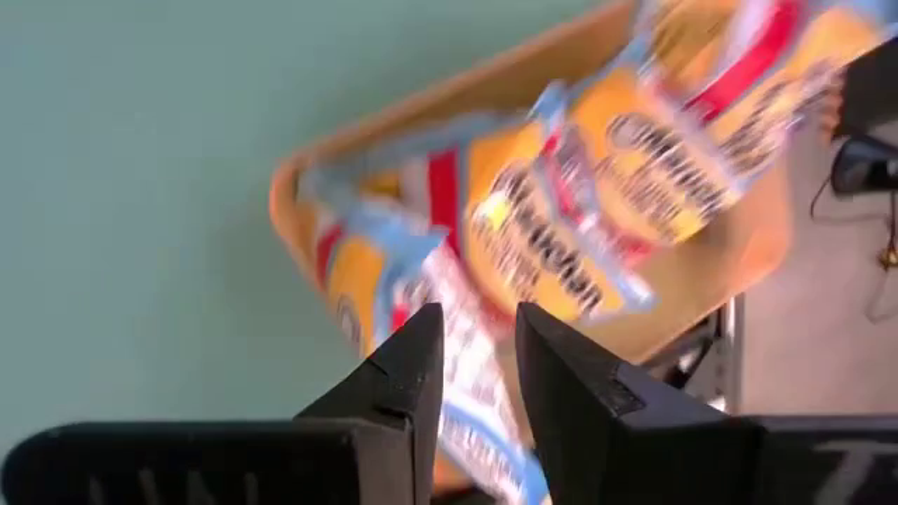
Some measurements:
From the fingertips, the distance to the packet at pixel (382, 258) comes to 3 in.
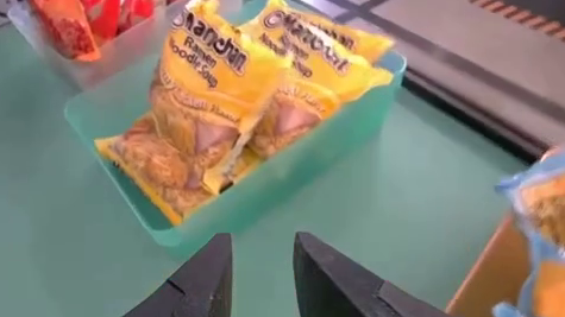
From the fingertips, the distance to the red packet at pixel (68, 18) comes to 14 in.
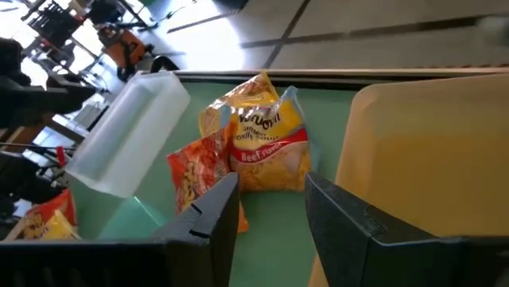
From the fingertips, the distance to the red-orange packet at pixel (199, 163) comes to 9 in.
